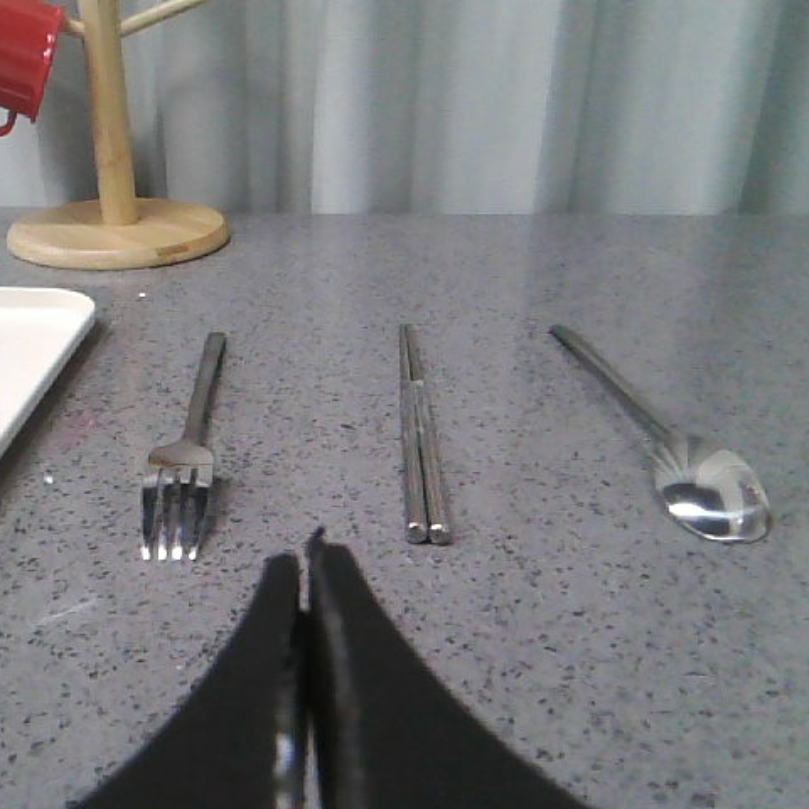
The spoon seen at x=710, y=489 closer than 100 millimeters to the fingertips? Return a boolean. false
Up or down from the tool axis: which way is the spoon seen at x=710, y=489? down
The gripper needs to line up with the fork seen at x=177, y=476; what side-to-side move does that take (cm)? left: 4.4
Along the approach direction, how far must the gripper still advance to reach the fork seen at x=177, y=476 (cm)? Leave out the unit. 15.6
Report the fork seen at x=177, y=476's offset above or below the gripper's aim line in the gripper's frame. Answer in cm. down: 5.7
